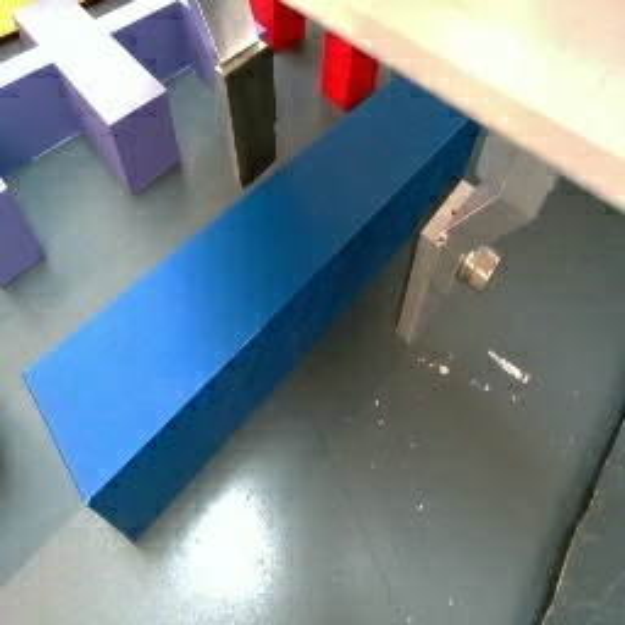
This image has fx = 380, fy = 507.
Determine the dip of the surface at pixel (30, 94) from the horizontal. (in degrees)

86

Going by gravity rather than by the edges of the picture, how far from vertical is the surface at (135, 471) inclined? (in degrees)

1

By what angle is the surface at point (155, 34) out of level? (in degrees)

88

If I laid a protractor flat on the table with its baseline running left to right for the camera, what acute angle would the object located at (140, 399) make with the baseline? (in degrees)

45

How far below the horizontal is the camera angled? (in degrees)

55

